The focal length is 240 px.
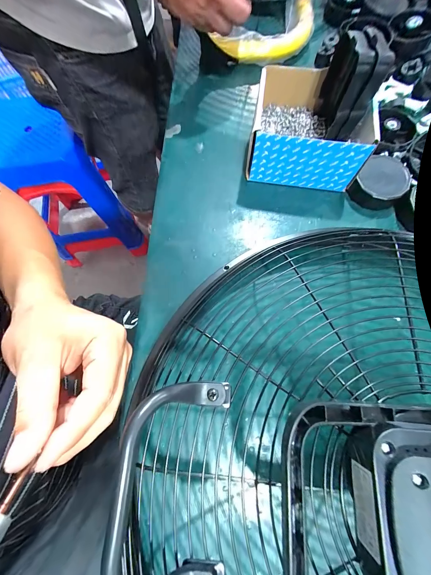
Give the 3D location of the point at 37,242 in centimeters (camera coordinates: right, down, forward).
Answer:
(-19.3, -4.9, 26.0)

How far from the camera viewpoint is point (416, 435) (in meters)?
0.138

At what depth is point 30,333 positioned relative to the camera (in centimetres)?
16.8

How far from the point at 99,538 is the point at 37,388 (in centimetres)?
33.1

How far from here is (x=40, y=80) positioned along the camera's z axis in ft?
1.360

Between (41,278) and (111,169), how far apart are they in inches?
19.00

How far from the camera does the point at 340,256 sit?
0.955 feet

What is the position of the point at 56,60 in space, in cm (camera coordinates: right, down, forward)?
(-24.8, -35.2, 37.2)

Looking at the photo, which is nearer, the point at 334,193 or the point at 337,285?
the point at 337,285

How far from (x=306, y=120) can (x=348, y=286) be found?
0.717 feet

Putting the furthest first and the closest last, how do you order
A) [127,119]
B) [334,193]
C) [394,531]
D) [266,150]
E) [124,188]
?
[124,188], [127,119], [334,193], [266,150], [394,531]

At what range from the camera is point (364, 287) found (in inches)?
11.12

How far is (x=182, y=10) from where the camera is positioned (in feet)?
0.922

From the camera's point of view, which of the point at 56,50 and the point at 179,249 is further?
the point at 56,50

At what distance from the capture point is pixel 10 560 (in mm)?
300

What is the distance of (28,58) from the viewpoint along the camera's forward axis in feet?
1.251

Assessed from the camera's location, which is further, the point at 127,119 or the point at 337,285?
the point at 127,119

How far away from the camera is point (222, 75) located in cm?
38.0

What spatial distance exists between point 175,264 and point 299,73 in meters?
0.261

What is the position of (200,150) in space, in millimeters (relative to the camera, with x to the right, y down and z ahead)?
(-21, -194, 341)

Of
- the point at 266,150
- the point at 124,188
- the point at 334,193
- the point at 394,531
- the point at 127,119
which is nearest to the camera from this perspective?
the point at 394,531

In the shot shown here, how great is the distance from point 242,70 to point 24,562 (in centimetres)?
75.3

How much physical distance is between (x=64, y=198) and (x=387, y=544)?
1437 millimetres
